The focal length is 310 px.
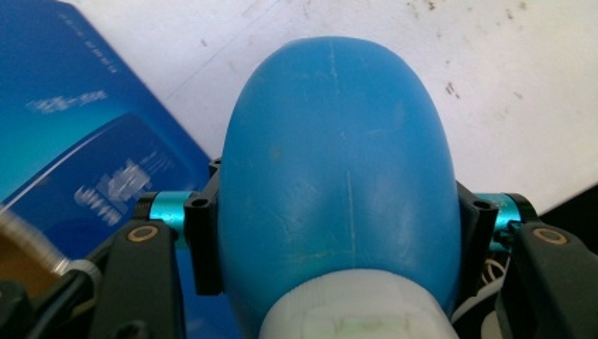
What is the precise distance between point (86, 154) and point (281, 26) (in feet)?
0.520

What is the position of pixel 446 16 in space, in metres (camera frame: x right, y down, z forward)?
(0.111, -0.116, 0.230)

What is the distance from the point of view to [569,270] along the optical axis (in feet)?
0.202

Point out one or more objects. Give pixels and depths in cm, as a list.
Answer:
- bottle [334,175]: 7.0 cm

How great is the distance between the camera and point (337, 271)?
0.214 feet

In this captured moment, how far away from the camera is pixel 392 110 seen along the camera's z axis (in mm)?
77

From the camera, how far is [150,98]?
0.233 metres

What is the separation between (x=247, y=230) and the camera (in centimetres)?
7.2

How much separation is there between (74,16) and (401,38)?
0.236 meters

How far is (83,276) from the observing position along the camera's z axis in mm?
66

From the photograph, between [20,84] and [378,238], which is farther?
[20,84]

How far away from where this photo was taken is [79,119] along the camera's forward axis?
0.155 meters

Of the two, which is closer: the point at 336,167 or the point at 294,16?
the point at 336,167

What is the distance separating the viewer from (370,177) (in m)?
0.071

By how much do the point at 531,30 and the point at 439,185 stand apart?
239mm

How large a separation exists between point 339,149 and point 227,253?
0.037 metres

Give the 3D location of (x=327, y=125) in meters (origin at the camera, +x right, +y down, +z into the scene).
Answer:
(0.007, -0.011, 0.074)

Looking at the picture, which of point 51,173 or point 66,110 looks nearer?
point 51,173
